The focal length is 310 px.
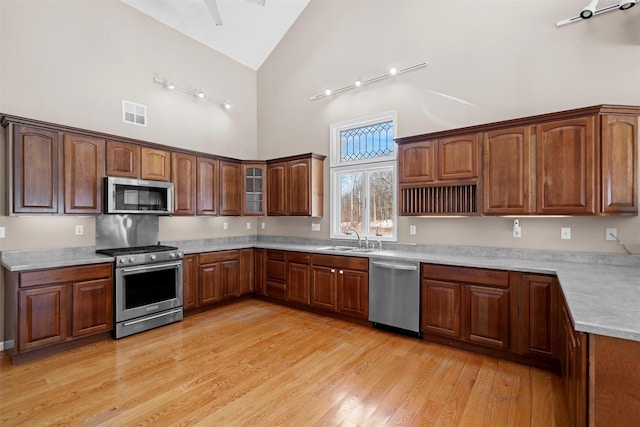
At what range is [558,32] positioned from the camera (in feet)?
10.5

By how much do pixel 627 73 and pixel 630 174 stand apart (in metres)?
1.00

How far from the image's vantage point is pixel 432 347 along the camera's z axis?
10.8 ft

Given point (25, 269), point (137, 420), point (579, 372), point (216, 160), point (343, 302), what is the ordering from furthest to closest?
point (216, 160), point (343, 302), point (25, 269), point (137, 420), point (579, 372)

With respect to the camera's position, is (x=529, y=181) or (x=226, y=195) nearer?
(x=529, y=181)

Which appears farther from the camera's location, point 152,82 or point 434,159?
point 152,82

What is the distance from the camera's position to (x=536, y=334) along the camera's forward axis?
280 centimetres

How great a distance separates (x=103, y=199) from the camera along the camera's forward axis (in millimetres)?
3662

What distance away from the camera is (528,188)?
3.05 metres

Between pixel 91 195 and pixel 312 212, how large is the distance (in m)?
2.81

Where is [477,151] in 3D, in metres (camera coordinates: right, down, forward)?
(1.67, -0.66, 3.34)

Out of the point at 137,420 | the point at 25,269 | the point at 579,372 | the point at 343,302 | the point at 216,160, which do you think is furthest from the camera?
the point at 216,160

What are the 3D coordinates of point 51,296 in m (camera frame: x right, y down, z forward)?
(-2.60, 0.81, 3.05)

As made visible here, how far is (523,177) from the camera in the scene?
3078mm

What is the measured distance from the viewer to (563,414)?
216 centimetres

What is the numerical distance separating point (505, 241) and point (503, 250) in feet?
0.34

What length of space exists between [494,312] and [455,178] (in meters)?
1.43

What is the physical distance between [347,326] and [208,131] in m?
3.78

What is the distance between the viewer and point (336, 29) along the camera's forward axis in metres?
4.91

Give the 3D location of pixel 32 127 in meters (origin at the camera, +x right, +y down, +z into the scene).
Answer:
(-2.86, -0.86, 3.13)

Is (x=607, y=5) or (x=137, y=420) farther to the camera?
(x=607, y=5)

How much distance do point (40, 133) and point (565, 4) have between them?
5.47 m

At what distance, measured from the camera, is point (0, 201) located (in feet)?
10.6
